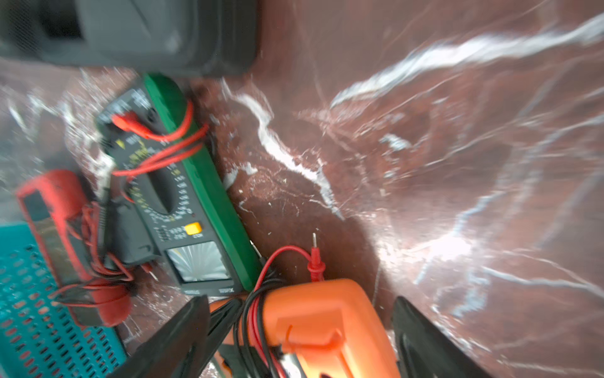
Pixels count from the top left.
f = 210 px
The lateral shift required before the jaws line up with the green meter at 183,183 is 8 centimetres left.
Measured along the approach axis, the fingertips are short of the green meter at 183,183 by 8 centimetres.
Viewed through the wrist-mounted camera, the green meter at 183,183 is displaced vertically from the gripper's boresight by 2 centimetres up.
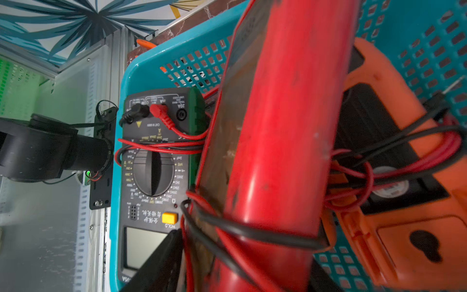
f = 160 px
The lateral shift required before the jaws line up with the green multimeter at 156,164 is 6 centimetres left.
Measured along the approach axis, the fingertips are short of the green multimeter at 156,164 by 6 centimetres.
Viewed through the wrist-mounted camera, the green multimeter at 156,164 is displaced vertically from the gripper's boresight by 1 centimetre up.
